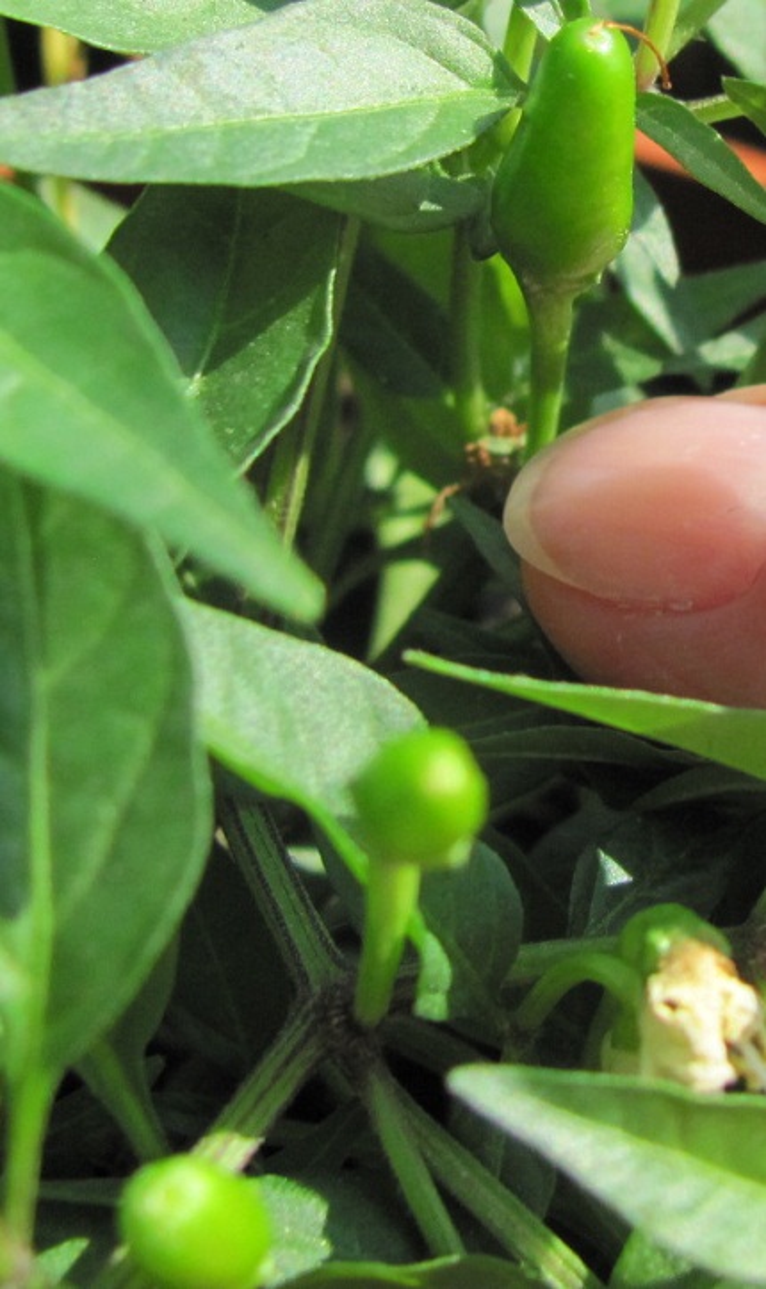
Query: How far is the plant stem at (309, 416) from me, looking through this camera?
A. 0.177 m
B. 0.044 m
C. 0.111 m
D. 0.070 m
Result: A.
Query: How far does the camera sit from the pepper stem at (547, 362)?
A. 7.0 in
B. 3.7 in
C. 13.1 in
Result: A.
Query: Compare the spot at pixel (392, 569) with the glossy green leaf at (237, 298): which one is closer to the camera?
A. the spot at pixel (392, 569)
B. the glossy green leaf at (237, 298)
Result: B.
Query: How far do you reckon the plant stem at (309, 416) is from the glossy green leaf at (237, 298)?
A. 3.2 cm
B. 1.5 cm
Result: B.
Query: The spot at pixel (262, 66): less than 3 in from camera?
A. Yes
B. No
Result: B.
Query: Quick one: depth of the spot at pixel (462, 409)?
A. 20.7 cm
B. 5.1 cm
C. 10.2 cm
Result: A.
